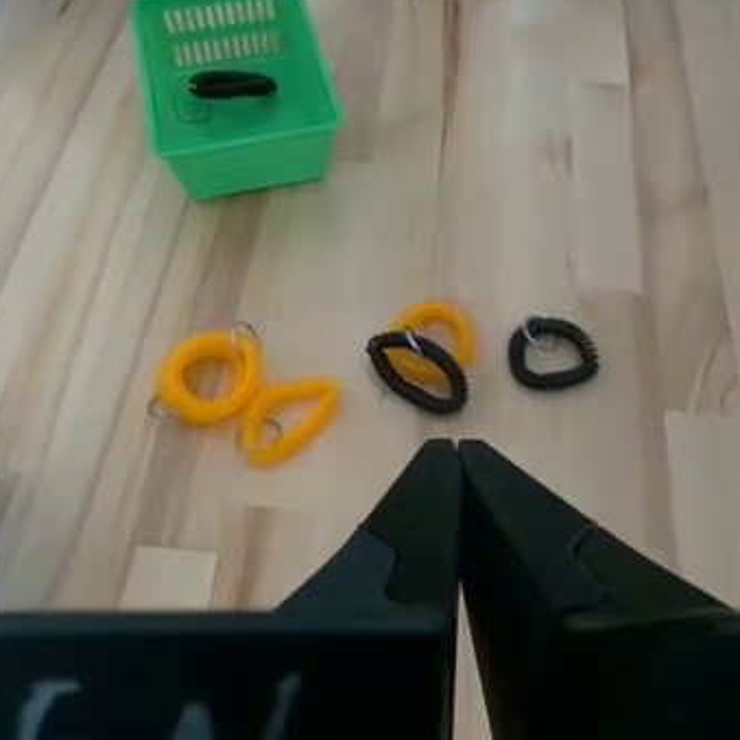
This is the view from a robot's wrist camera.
Dragging the black spring keychain at (x=542, y=326) to the left in the image: away from the centre or toward the centre? Answer: Toward the centre
If I tell a helper to swap the orange keychain at (x=317, y=389) with the black spring keychain at (x=542, y=326), in which direction would they carry the orange keychain at (x=317, y=389) across the image, left or right? Answer: Right
